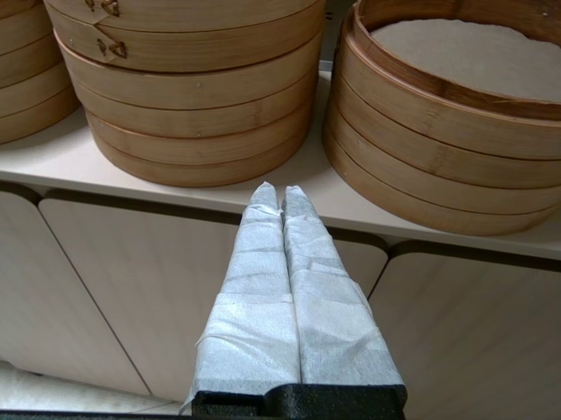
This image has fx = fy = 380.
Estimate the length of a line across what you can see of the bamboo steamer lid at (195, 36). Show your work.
True size ≈ 23.2 cm
Endpoints: (61, 39), (314, 35)
Apparent size = √((314 − 61)² + (39 − 35)²) = 253 px
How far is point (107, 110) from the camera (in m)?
0.374
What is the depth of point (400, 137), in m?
0.332
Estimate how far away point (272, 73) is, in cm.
33.6
